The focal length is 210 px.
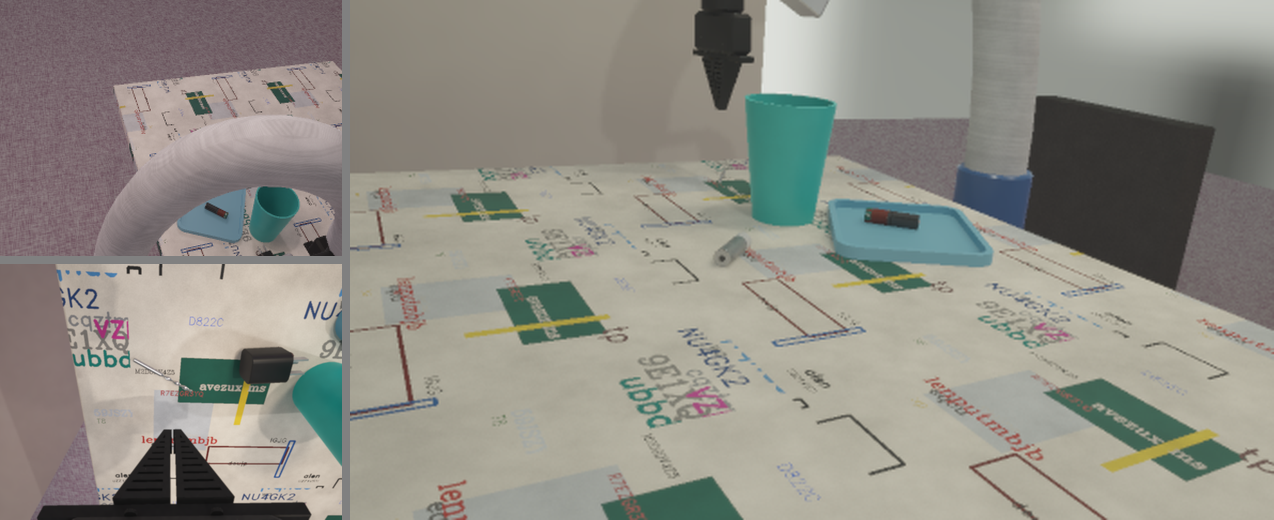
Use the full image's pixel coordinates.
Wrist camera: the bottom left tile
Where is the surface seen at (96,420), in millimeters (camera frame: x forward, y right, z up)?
(223, -80, -30)

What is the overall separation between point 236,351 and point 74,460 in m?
1.280

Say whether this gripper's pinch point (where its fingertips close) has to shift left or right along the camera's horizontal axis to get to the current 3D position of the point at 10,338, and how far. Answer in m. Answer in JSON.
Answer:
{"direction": "left", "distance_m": 0.369}

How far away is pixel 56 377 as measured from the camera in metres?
0.694

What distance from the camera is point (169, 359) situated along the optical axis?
0.194m

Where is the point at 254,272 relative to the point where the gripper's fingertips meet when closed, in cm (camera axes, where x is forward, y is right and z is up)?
(2.3, 6.4, 12.1)

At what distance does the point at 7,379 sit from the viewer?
1.541 feet

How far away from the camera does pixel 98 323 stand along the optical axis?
17.6 centimetres

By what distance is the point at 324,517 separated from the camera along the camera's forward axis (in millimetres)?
330

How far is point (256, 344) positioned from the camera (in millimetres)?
190

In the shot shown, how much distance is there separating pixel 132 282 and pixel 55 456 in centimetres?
72.0

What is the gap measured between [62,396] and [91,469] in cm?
69.5

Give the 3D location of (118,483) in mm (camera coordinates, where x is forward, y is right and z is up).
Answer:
(274, -69, -121)

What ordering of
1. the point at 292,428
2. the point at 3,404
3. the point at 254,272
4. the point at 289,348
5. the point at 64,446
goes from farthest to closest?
the point at 64,446 > the point at 3,404 > the point at 292,428 > the point at 289,348 > the point at 254,272

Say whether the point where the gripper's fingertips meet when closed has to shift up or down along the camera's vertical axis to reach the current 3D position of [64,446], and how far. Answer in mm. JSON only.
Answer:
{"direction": "down", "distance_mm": 175}

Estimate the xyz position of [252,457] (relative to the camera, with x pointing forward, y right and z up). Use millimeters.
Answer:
(260, 102, -82)

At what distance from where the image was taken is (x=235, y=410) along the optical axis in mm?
224

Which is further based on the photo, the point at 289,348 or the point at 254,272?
the point at 289,348

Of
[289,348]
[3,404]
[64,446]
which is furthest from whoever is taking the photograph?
[64,446]

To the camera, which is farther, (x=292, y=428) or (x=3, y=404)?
(x=3, y=404)

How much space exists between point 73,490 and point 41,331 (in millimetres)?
1135

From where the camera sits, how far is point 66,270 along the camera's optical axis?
0.513 ft

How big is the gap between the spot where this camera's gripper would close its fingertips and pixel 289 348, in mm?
139

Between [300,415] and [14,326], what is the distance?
0.601 m

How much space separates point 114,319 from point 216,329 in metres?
0.088

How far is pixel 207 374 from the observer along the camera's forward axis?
203 millimetres
